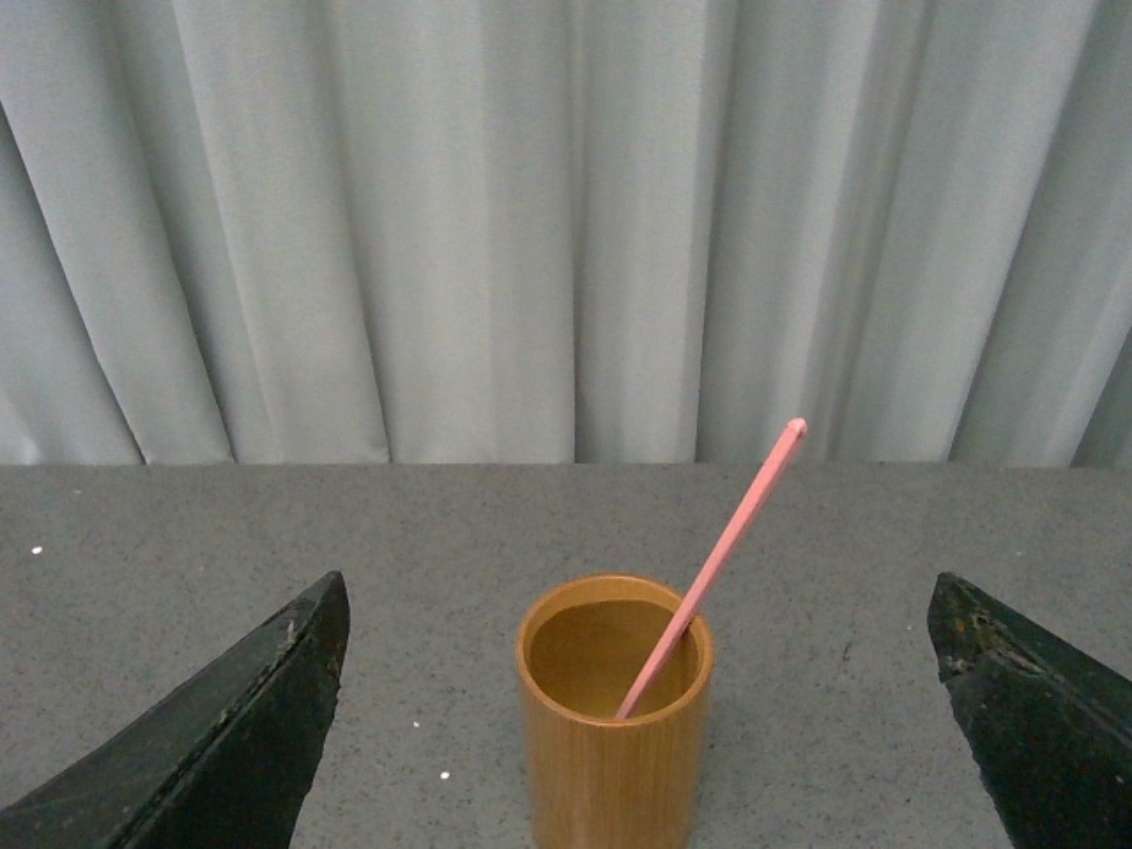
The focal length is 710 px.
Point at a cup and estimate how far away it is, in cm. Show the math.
Position in the image: (611, 782)
Edges: (524, 711), (704, 711)
Span in the image = 704 - 524 = 180 px
Real span ~ 7.2 cm
Depth = focal length * real span / span in the image = 710 * 7.2 / 180 = 28.4 cm
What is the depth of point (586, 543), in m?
0.540
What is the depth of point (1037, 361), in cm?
65.1
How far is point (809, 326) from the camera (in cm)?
59.8
